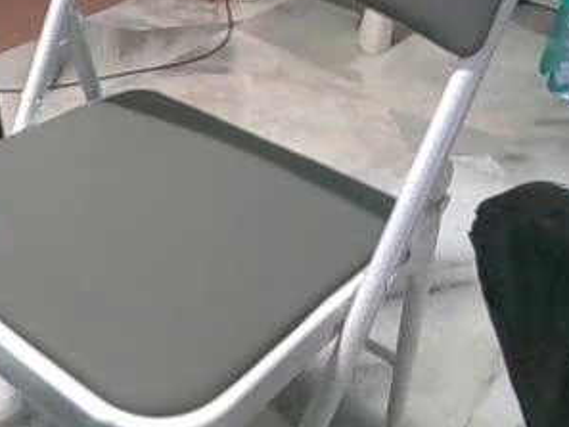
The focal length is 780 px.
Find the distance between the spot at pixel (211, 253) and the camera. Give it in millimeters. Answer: 645 mm
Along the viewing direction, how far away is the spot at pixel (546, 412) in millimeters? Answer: 92 mm
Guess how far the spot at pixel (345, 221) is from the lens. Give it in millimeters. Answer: 709 mm
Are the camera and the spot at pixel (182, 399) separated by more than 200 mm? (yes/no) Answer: Yes
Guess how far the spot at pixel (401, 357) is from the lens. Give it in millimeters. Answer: 844 mm
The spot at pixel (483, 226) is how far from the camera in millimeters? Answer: 108 mm
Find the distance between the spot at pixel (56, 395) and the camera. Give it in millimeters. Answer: 512 mm
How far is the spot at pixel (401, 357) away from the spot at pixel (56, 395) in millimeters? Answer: 434 mm
